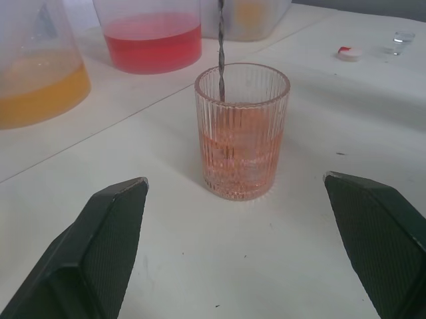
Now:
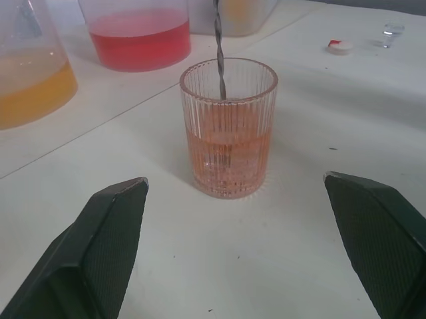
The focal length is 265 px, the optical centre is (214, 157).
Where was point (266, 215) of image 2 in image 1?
[274, 218]
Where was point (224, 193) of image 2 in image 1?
[233, 195]
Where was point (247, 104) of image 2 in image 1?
[258, 108]
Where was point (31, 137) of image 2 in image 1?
[45, 136]
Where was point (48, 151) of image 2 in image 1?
[62, 149]
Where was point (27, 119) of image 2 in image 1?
[42, 118]
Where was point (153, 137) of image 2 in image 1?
[163, 139]
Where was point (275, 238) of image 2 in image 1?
[282, 241]
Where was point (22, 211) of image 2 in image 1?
[36, 207]
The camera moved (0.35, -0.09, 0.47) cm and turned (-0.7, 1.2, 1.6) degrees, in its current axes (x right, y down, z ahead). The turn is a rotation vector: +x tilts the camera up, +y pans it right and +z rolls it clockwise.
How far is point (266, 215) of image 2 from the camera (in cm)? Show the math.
Same point in image 1: (274, 218)
Lens distortion: small
Corrected for the turn = (274, 218) rotated by (0.7, -1.2, -1.6) degrees = (270, 213)
Disparity in x = 270 - 266 = 4 px, too small to triangulate
Depth by eye ~ 21.2 cm
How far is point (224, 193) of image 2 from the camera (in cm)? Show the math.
Same point in image 1: (233, 195)
Lens distortion: small
Corrected for the turn = (233, 195) rotated by (0.7, -1.2, -1.6) degrees = (228, 191)
Disparity in x = 228 - 224 = 4 px, too small to triangulate
Depth by eye ~ 21.5 cm
